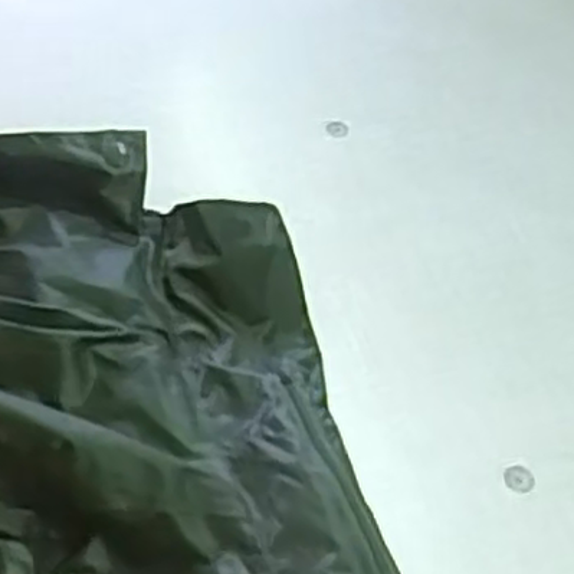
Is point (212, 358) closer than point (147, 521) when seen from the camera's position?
No

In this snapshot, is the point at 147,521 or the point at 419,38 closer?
the point at 147,521

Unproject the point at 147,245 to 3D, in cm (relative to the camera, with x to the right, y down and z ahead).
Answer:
(-7.8, -2.3, 54.0)

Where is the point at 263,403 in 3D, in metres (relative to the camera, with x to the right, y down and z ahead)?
(-0.012, 0.054, 0.464)

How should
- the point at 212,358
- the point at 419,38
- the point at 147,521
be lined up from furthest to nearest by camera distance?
the point at 419,38 > the point at 212,358 > the point at 147,521

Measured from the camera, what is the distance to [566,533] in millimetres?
485

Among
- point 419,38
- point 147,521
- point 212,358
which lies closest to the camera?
point 147,521

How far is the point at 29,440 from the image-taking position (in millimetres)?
420

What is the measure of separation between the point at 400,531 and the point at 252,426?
0.293 ft

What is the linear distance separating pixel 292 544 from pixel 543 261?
0.825 feet

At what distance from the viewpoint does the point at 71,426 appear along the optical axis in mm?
426

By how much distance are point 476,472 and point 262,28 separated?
0.342 m

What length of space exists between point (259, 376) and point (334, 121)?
0.218 metres

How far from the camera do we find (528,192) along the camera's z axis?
2.017 feet

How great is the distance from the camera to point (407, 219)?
0.595 m

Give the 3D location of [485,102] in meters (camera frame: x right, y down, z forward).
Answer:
(0.126, -0.120, 0.647)

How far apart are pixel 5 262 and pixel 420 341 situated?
0.748 feet

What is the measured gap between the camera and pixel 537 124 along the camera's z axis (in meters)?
0.642

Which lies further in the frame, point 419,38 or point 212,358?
point 419,38

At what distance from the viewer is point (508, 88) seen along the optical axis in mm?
656

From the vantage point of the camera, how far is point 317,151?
618 mm

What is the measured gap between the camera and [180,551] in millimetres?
429

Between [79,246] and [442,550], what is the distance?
0.236 metres
